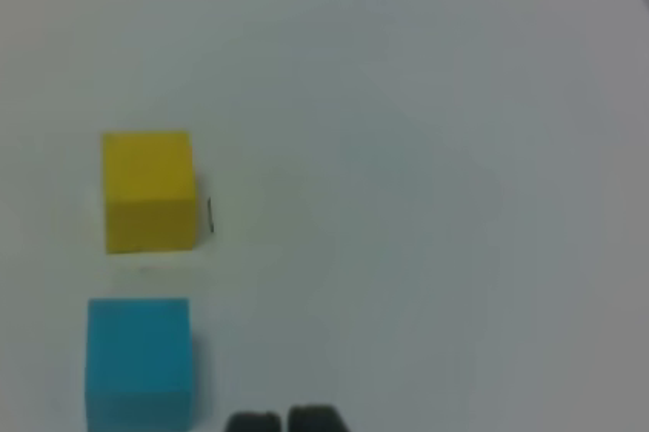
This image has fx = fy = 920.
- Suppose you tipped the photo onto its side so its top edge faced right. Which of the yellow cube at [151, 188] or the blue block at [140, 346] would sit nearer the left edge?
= the blue block
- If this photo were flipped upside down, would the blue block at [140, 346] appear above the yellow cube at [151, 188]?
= yes
